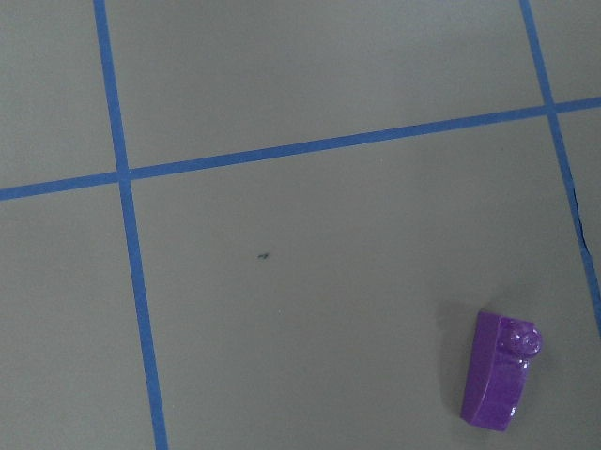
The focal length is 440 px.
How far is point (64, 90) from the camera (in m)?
0.384
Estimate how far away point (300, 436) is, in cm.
36.9
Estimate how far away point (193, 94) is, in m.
0.392
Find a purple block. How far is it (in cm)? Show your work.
Position in the image: (505, 341)
Edges: (491, 429), (511, 319)
Span in the image = √((511 − 491)² + (429 − 319)²) = 112 px
Physical span ≈ 9.2 cm
Distance = focal length × physical span ÷ span in the image = 440 × 9.2 ÷ 112 = 36.1 cm
